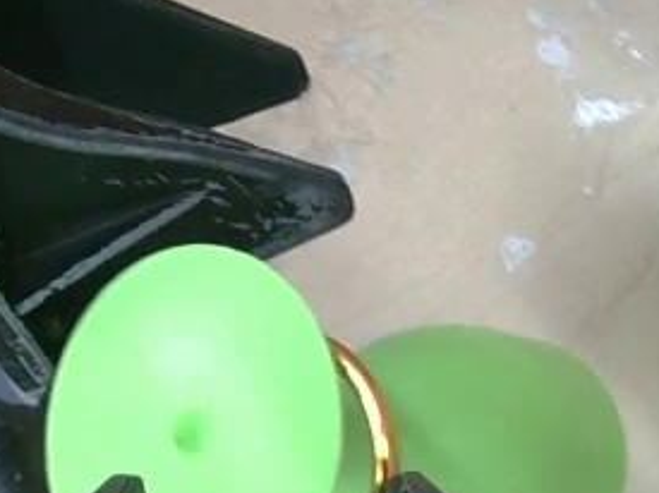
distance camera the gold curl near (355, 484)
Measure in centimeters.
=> 16.2 cm
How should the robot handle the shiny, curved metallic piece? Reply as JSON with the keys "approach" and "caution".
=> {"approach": "Grip it gently across its thin curved edge", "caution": "Its shiny surface may be slippery, and green objects are close on both sides"}
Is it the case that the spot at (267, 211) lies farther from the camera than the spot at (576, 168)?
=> no
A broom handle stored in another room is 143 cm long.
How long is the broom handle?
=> 143 cm
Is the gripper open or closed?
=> Can't tell for sure
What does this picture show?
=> A close-up of two rounded green objects with a shiny gold-coloured curved edge between them, beside dark, tapered pieces on a scuffed beige surface.
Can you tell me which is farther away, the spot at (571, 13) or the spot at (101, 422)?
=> the spot at (571, 13)
